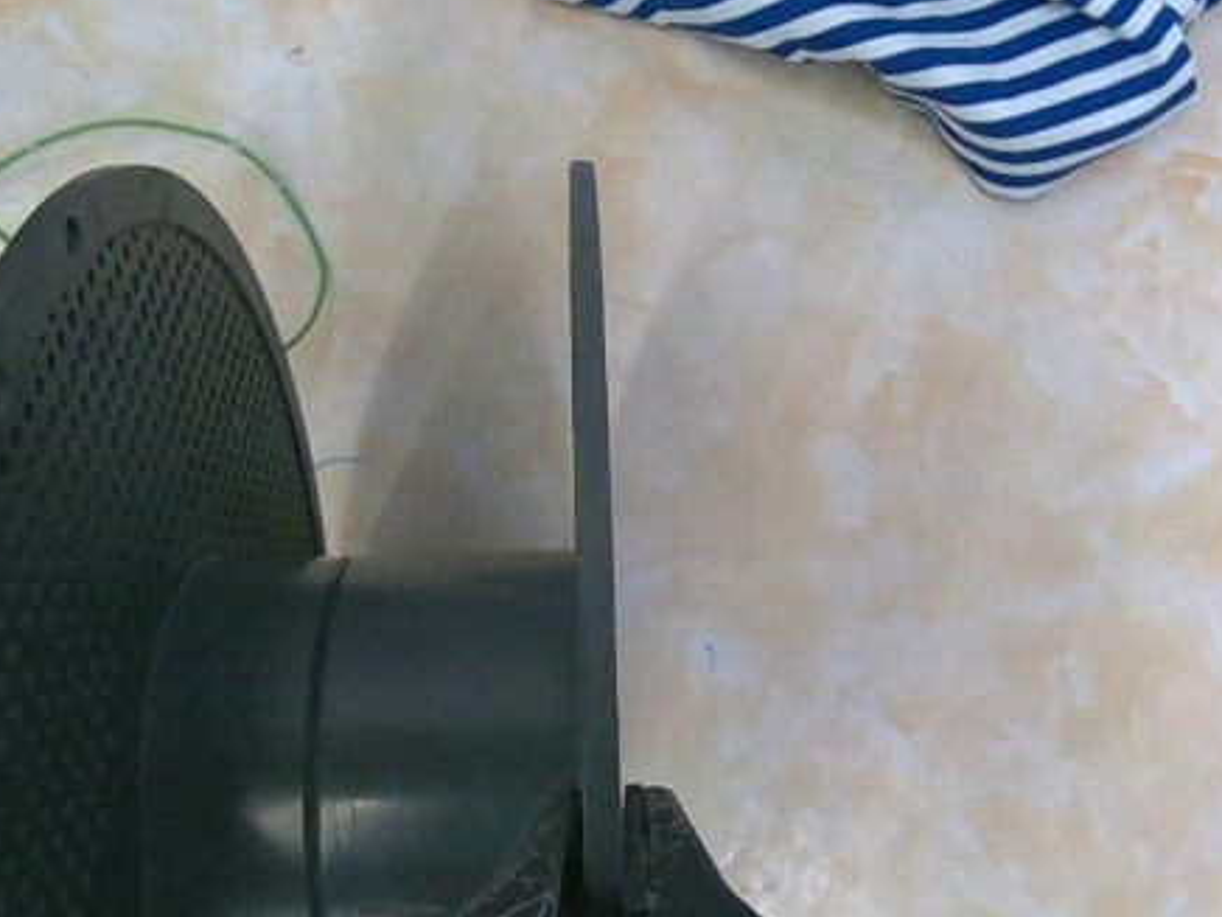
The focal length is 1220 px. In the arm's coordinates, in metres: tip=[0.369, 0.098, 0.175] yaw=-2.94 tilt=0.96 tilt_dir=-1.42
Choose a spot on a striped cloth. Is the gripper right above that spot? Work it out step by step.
Striped cloth: at (1024, 46)
Where the gripper would land: (587, 775)
Offset right in the image ~ 0.102 m
Offset up in the image ~ 0.173 m
Image right, in the arm's axes = (cos(yaw), sin(yaw)) = (cos(-2.94), sin(-2.94)) = (-0.980, -0.200)
Image up, in the arm's axes = (-sin(yaw), cos(yaw)) = (0.200, -0.980)
Move = offset right * image right + offset up * image up = 0.102 * (-0.980, -0.200) + 0.173 * (0.200, -0.980) = (-0.065, -0.190) m
New position = tip + move = (0.369, 0.098) + (-0.065, -0.190) = (0.304, -0.092) m
Length of the move = sqrt((-0.065)**2 + (-0.190)**2) = 0.201 m
Lined up (within 0.02 m)? 0.201 >= 0.02, so no
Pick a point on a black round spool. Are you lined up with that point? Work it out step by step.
Black round spool: at (234, 738)
Where the gripper would land: (587, 775)
Offset right in the image ~ -0.054 m
Offset up in the image ~ 0.008 m
Image right, in the arm's axes = (cos(yaw), sin(yaw)) = (cos(-2.94), sin(-2.94)) = (-0.980, -0.200)
Image up, in the arm's axes = (-sin(yaw), cos(yaw)) = (0.200, -0.980)
Move = offset right * image right + offset up * image up = -0.054 * (-0.980, -0.200) + 0.008 * (0.200, -0.980) = (0.055, 0.003) m
New position = tip + move = (0.369, 0.098) + (0.055, 0.003) = (0.424, 0.101) m
Length of the move = sqrt(0.055**2 + 0.003**2) = 0.055 m
Lined up (within 0.02 m)? 0.055 >= 0.02, so no
